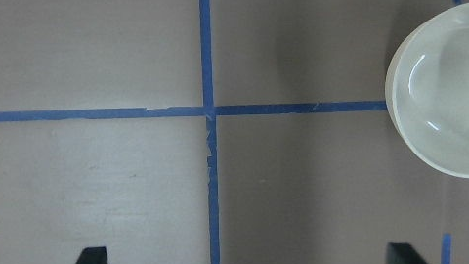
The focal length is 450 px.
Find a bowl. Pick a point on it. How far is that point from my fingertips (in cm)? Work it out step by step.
Where the fingertips would meet: pixel (243, 254), depth ≈ 16.0 cm
Bowl: pixel (452, 75), depth ≈ 44.6 cm
Forward = object depth − fingertip depth = 44.6 − 16.0 = 28.6 cm
Right of the fingertips ≈ 22.8 cm
Down from the fingertips ≈ -7.3 cm
Straight-line distance = √(forward² + right² + down²) = √(28.6² + 22.8² + (-7.3)²) = 37.3 cm
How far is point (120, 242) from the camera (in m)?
0.461
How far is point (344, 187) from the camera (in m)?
0.457
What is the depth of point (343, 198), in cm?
45.8
